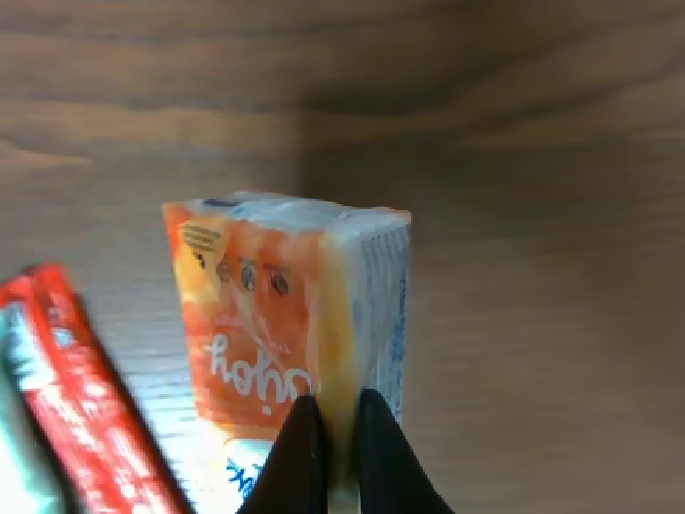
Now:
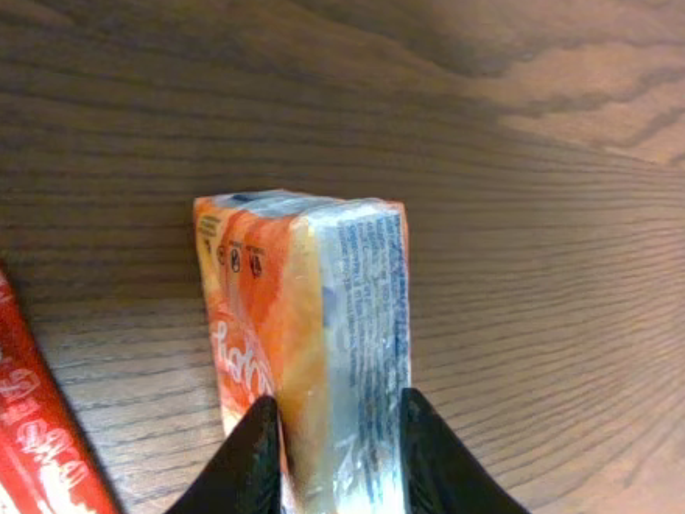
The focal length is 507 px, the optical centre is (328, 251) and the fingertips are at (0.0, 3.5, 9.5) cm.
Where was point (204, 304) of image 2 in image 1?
[182, 317]
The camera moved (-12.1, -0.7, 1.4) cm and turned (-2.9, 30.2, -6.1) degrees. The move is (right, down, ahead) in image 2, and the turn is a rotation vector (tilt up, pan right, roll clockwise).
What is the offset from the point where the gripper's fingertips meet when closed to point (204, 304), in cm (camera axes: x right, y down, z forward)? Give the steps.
Match in image 1: (182, 317)
Lens distortion: small
Without the rotation = (182, 317) rotated by (2.9, -30.2, 6.1) degrees = (-208, 271)
Parallax in x = -208 - 204 = -412 px
Pixels from centre = -208 - 328 = -536 px
Depth = (focal length * move right - pixels from centre * move ahead) / parallax = (507 * (-12.1) - (-536) * 1.4) / (-412) = (-6134.7 - (-750.4)) / (-412) = -5384.3 / (-412) = 13.1 cm
Right of the camera = (x - centre x) * depth / focal length = (204 - 328) * 13.1 / 507 = -3.2 cm
Down from the camera = (y - centre y) * depth / focal length = (304 - 251) * 13.1 / 507 = 1.4 cm
Offset = (right, down, depth) - fingertips = (-3.2, 1.4, 13.1) - (0.0, 3.5, 9.5) = (-3.2, -2.1, 3.6) cm
Between the fingers? no
